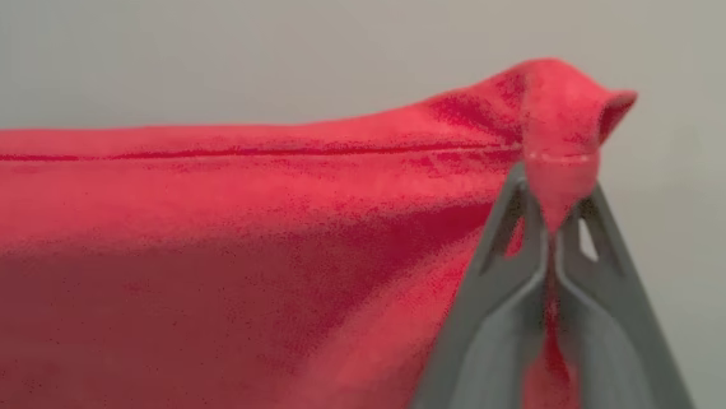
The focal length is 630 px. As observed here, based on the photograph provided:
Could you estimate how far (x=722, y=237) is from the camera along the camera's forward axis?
281 millimetres

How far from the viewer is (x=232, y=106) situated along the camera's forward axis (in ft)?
1.085

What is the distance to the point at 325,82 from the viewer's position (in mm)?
303

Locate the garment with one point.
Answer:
[97,265]

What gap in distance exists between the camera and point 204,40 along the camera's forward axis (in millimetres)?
312

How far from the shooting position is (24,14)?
1.110 ft

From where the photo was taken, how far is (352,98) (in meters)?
0.303

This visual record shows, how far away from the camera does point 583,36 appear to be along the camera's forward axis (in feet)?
0.797
